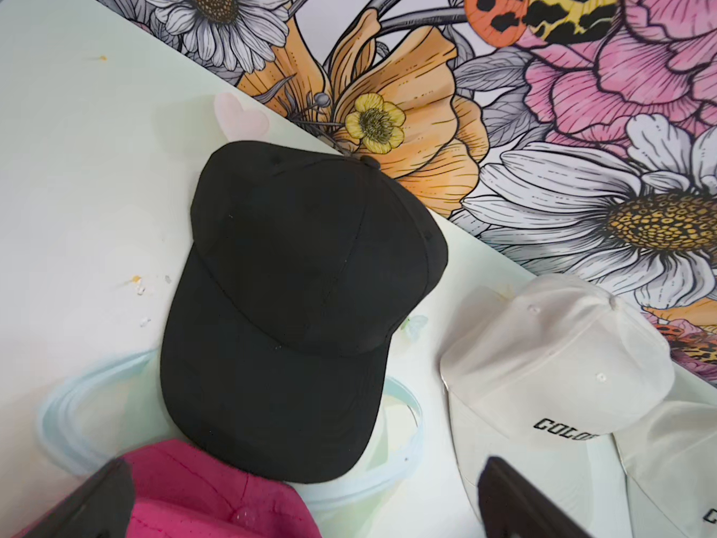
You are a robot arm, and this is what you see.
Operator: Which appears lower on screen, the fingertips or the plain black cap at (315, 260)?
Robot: The fingertips are lower in the frame.
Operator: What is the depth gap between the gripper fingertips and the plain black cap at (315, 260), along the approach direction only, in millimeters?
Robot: 143 millimeters in the pointing direction.
